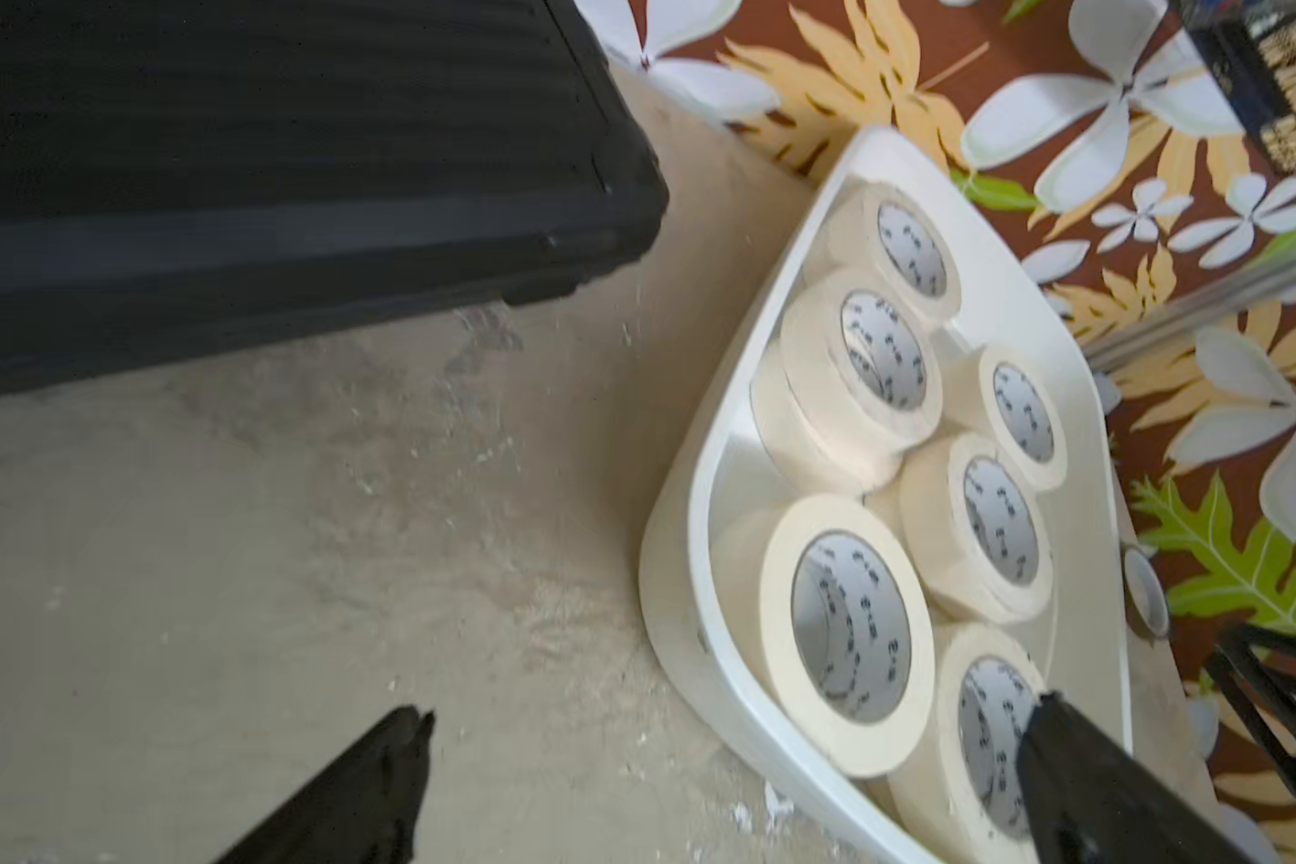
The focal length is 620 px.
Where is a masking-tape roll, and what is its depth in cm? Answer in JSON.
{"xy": [997, 397], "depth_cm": 47.1}
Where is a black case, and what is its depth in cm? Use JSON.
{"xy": [180, 161], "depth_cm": 18.7}
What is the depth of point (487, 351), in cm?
30.7
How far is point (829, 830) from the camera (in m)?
0.32
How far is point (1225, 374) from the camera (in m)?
0.77
